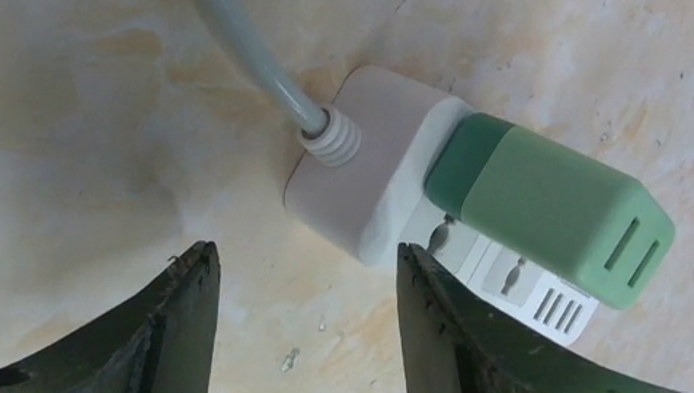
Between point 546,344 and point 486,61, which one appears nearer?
point 546,344

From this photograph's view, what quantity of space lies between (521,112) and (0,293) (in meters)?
0.179

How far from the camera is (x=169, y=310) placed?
0.326ft

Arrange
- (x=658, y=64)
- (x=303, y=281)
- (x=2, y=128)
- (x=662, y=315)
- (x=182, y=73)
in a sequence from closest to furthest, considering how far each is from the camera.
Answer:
(x=2, y=128), (x=182, y=73), (x=303, y=281), (x=658, y=64), (x=662, y=315)

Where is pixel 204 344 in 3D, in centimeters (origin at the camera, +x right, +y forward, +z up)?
(-2.8, 12.4, -2.9)

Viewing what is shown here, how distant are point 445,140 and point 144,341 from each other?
9.7 cm

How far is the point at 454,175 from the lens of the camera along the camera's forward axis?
154 mm

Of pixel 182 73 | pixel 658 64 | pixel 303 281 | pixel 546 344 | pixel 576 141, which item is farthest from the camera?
pixel 658 64

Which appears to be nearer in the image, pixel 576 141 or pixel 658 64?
pixel 576 141

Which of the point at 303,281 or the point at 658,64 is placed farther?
the point at 658,64

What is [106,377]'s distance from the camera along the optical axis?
0.072m

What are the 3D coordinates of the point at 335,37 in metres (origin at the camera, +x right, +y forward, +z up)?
(-0.003, 0.163, 0.042)

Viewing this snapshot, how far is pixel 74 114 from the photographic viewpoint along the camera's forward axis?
0.127m

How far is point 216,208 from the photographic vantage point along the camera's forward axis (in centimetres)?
16.0

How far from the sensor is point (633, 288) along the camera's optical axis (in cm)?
15.2

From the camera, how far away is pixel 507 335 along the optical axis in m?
0.094

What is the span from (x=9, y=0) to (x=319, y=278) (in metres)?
0.118

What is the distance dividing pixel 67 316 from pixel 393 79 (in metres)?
0.099

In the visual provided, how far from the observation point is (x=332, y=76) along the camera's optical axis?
168 mm

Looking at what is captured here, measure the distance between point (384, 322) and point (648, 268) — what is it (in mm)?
100

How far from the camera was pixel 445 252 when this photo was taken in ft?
0.590

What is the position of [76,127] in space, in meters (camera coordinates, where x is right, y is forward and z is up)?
(-0.057, 0.128, 0.014)

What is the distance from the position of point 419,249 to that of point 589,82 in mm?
151
